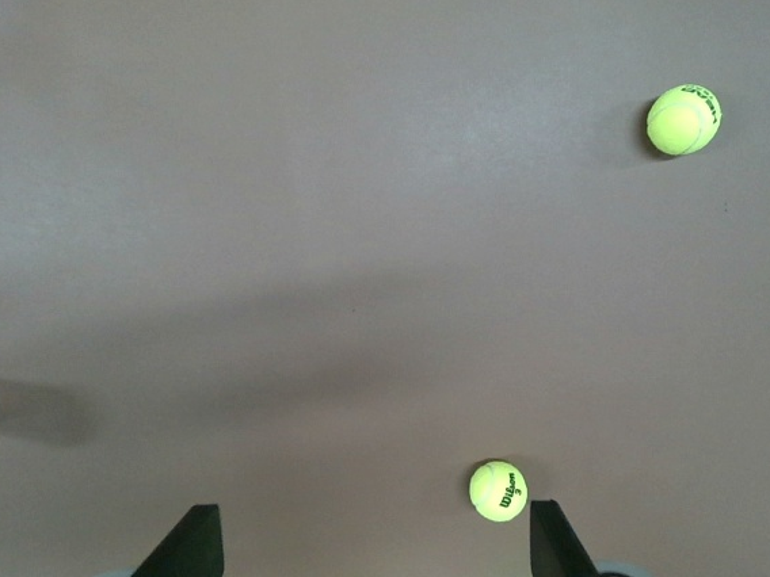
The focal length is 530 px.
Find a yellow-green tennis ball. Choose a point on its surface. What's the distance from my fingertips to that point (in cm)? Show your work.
Where the fingertips would meet: pixel (376, 509), depth ≈ 16.4 cm
Yellow-green tennis ball: pixel (683, 119), depth ≈ 50.9 cm
Forward = object depth − fingertip depth = 50.9 − 16.4 = 34.5 cm
Right of the fingertips ≈ 27.8 cm
Down from the fingertips ≈ -25.5 cm
Total distance = √(forward² + right² + down²) = √(34.5² + 27.8² + (-25.5)²) = 51.1 cm
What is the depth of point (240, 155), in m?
0.58
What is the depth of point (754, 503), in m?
0.67
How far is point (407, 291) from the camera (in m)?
0.61
